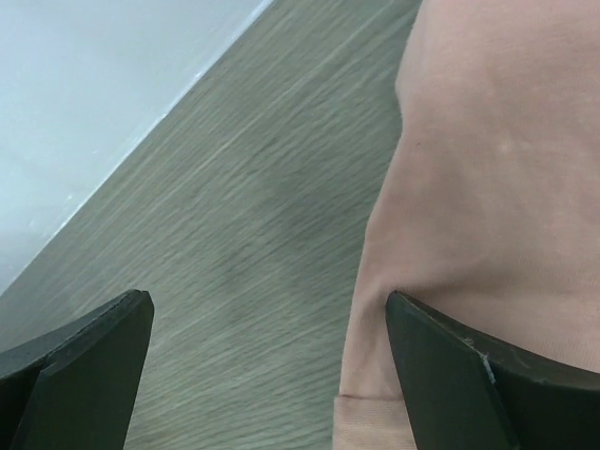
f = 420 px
lateral correction for the pink fabric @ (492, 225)	6.9 cm right.
depth at the pink fabric	12.6 cm.
